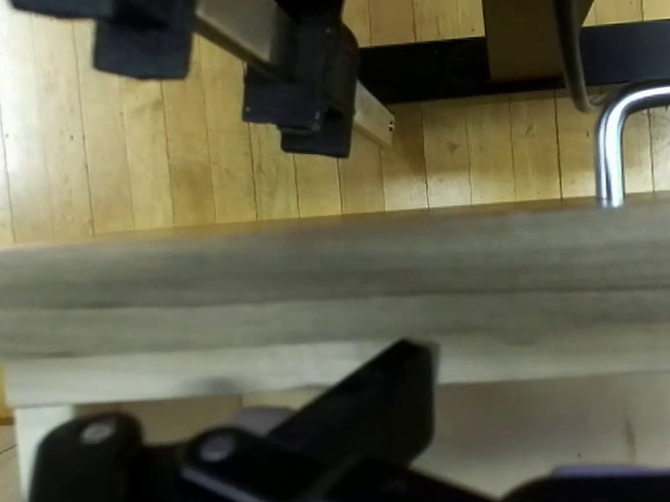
1. Camera distance of point x=532, y=191 in centimetres?
88.2
2. Guess how far point x=18, y=439 is from the lens. (in centimetres)
15.9
3. How far does point x=18, y=439 sit from point x=57, y=191 in centimetres?
93.9
4. Between point x=57, y=191 and point x=172, y=498, which is nearer the lens?
point x=172, y=498
5. What is the depth value of point x=172, y=100 in centimetres?
98.7
6. From the camera's point of view, is point x=50, y=188 or point x=409, y=290 farther away?
point x=50, y=188
